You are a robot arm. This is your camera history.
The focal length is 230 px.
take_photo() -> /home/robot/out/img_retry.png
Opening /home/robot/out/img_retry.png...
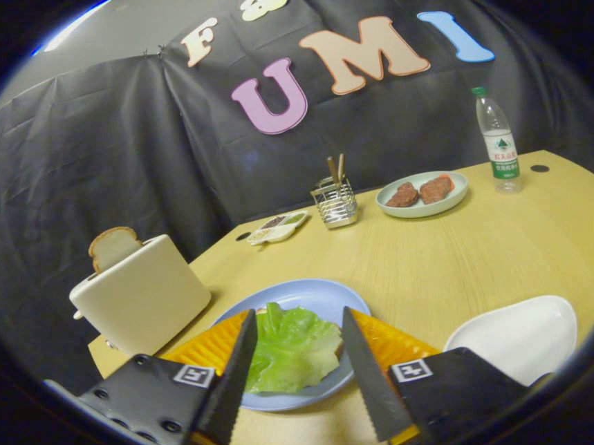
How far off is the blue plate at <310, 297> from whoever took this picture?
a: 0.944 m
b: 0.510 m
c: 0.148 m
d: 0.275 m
d
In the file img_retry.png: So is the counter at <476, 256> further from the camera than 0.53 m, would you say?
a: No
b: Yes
a
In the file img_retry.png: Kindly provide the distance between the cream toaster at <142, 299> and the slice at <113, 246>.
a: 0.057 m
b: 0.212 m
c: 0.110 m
c
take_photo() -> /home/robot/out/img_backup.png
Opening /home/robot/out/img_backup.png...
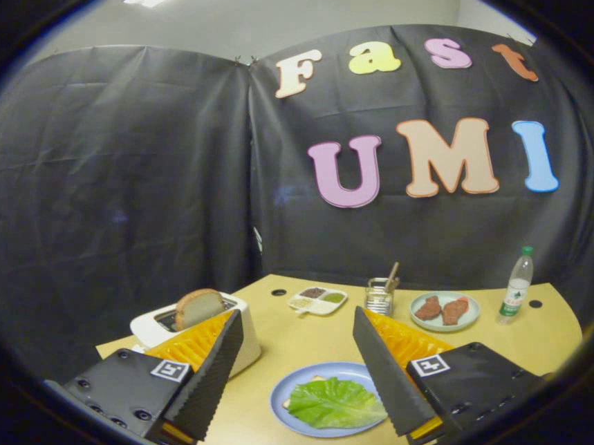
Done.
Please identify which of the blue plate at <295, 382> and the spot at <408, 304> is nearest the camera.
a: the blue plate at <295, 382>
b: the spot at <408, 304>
a
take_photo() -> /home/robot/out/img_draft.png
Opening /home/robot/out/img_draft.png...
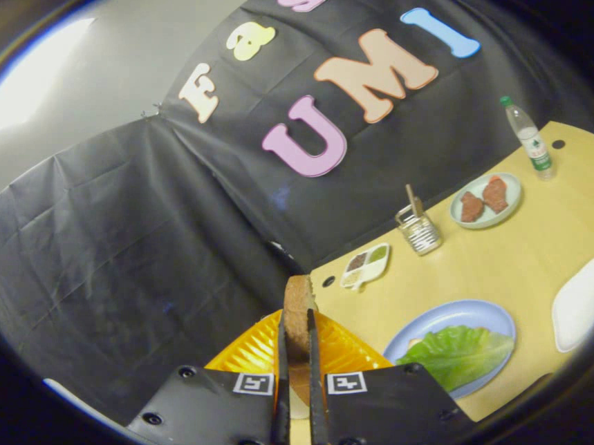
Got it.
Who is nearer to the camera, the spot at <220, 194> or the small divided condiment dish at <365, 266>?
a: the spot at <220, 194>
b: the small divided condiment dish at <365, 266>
b
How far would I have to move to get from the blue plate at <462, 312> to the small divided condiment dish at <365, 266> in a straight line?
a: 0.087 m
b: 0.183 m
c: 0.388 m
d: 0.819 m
c
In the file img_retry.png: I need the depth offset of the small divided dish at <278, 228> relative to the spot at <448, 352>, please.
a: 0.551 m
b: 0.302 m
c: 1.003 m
a
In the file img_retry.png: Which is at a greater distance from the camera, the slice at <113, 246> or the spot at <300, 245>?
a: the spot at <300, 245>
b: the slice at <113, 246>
a
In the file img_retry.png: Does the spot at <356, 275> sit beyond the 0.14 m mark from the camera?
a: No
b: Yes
b
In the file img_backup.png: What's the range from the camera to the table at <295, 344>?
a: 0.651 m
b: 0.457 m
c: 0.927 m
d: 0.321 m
b
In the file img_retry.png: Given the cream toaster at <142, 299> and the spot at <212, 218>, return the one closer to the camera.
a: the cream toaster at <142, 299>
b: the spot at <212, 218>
a
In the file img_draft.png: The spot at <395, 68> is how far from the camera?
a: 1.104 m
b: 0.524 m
b
